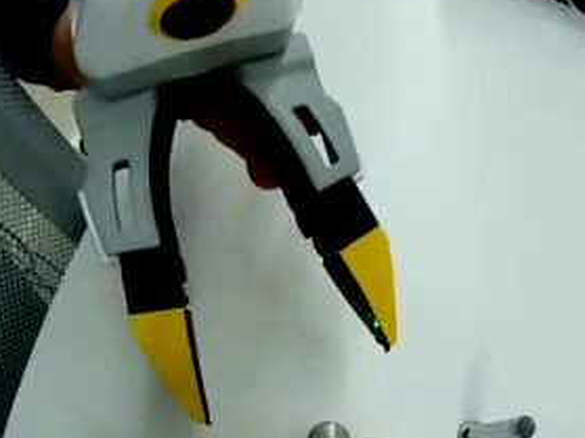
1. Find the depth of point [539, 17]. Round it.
Approximately 0.41 m
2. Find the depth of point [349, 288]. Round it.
Approximately 0.17 m
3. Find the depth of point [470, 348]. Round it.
Approximately 0.23 m
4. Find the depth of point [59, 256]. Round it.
Approximately 0.27 m
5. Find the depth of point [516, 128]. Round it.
Approximately 0.31 m
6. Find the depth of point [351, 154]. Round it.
Approximately 0.17 m
